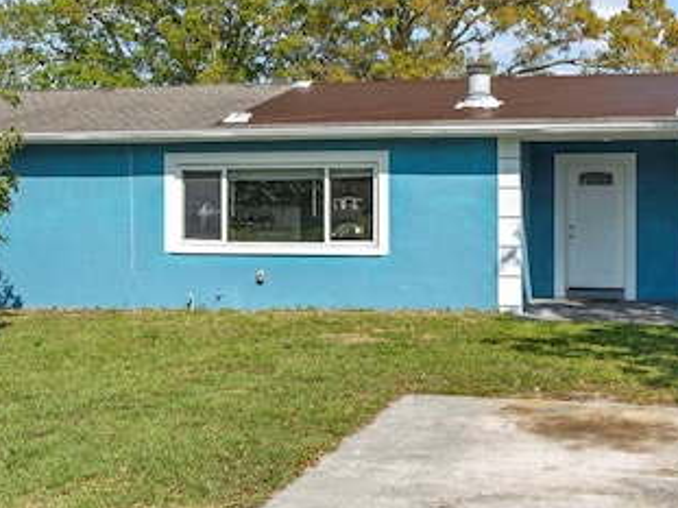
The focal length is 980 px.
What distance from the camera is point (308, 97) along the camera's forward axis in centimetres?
1553

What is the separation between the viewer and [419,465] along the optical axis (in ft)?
18.5

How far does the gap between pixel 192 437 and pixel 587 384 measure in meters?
3.33

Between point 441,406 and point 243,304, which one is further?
point 243,304

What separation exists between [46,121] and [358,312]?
220 inches

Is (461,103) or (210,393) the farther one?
(461,103)

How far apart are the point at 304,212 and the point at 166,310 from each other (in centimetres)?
227

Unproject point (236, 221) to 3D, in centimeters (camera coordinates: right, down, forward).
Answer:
(-137, -45, 1332)

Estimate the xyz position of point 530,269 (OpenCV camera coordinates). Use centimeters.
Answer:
(273, 21, 1378)

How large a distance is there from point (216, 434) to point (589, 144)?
29.2 ft

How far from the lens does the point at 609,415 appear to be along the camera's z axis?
680 cm

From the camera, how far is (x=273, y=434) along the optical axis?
20.6 ft

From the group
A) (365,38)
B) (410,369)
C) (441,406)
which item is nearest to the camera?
(441,406)

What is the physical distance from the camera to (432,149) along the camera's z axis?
1250 cm

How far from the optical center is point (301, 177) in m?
13.0

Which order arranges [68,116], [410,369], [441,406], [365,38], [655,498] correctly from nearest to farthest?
[655,498]
[441,406]
[410,369]
[68,116]
[365,38]

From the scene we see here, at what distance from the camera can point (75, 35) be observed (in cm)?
2978

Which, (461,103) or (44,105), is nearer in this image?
(461,103)

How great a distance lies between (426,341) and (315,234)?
338 cm

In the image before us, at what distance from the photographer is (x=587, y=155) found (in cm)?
1360

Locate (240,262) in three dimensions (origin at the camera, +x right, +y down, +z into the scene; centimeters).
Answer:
(-131, 11, 1330)

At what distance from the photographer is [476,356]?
9.14 m

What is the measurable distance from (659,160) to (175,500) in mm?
10171
